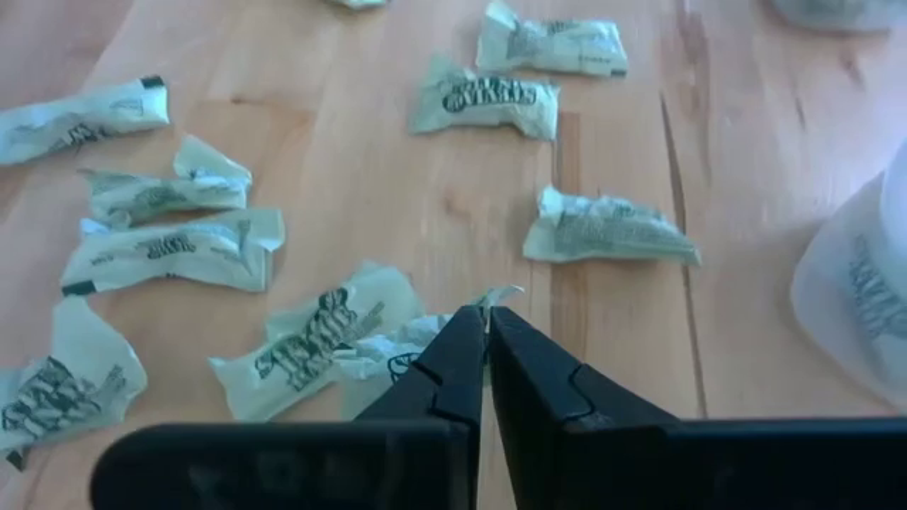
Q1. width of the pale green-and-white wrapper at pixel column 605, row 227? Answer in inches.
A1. Somewhere near 0.8 in.

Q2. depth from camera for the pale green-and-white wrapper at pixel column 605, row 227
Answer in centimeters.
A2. The camera is 14.3 cm from the pale green-and-white wrapper at pixel column 605, row 227.

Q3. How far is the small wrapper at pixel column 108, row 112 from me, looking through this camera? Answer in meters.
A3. Estimated at 0.155 m.

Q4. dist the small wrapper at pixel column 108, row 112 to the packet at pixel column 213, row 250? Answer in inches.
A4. The distance is about 2.7 in.

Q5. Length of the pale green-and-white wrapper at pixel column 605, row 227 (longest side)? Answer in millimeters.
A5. Around 49 mm, longest side.

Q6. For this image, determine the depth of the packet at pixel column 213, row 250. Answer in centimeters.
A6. 13.5 cm or so.

